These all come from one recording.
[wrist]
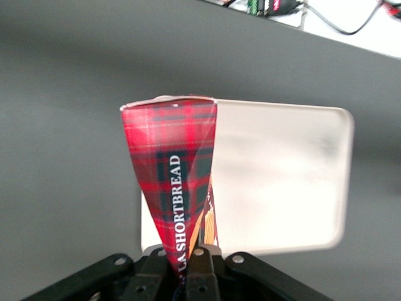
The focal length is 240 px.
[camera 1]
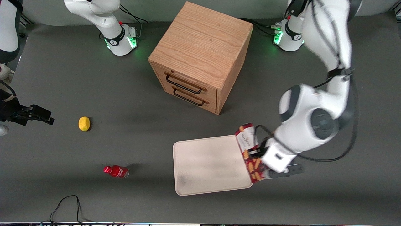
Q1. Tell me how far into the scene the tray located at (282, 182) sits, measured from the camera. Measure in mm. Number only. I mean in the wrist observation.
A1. 411

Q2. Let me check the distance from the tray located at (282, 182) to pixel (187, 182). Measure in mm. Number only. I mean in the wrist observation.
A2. 348

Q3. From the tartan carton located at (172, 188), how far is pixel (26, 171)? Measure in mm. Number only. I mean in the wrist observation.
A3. 329

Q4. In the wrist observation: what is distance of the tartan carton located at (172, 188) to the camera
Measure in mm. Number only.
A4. 95

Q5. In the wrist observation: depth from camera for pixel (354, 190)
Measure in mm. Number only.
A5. 445

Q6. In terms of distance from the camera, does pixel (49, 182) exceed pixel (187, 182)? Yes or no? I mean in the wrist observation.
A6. yes

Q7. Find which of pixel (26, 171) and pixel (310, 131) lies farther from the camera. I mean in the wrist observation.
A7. pixel (310, 131)

